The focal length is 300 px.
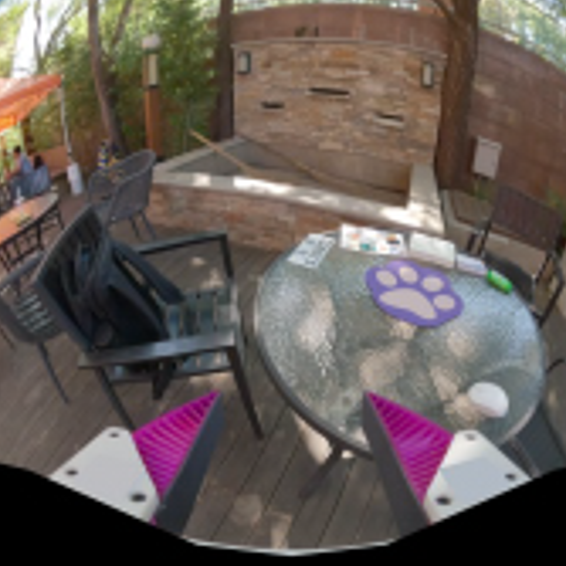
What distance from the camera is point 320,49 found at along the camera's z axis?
259.6cm

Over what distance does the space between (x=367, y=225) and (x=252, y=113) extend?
269.9cm

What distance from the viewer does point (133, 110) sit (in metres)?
3.37

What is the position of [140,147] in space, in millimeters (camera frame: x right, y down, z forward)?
(-2184, -2070, 3806)

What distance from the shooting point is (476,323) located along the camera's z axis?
625 mm

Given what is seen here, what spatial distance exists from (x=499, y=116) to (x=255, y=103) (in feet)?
10.17

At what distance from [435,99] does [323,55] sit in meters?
1.36

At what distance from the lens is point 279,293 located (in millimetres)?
715

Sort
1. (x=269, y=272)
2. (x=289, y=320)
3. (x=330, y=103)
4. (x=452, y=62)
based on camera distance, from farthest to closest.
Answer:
(x=330, y=103)
(x=452, y=62)
(x=269, y=272)
(x=289, y=320)

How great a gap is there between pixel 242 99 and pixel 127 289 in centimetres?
360.9

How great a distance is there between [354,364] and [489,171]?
3.44m

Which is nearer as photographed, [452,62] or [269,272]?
[269,272]

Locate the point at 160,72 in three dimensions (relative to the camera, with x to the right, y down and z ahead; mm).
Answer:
(-1485, -2520, 2639)

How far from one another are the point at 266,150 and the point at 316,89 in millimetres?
1079

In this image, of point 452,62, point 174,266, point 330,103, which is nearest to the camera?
point 174,266

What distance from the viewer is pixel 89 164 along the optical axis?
13.561ft

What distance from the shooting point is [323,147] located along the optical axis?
3.37m

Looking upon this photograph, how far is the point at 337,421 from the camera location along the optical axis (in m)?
0.45

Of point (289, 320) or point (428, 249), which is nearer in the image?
point (289, 320)

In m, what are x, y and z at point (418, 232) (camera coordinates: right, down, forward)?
(0.800, -0.304, 1.612)

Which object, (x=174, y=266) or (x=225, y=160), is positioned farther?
(x=225, y=160)

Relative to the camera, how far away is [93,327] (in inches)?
27.54

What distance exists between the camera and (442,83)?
228.8 cm
